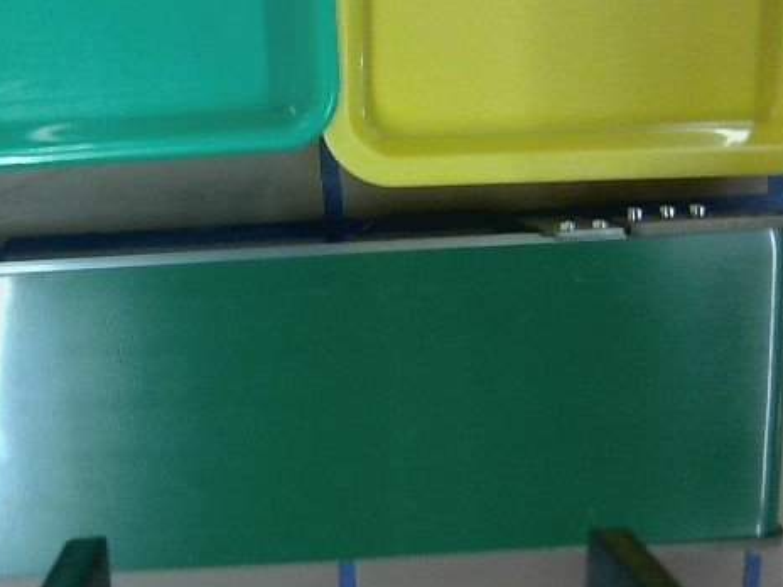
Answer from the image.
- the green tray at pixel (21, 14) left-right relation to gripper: Left.
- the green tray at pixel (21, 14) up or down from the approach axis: Up.
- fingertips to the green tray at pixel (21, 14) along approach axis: 0.25 meters.
